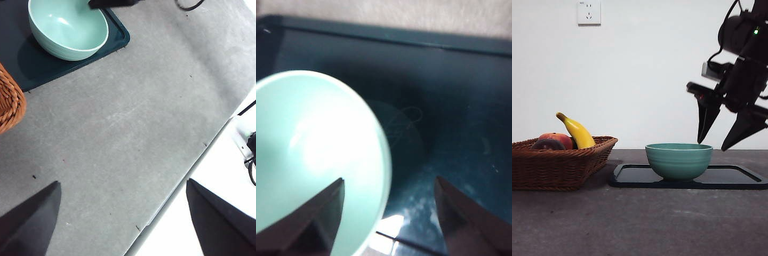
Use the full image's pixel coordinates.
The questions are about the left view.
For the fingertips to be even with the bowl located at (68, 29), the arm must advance 35 centimeters.
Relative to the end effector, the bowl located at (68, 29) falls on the left.
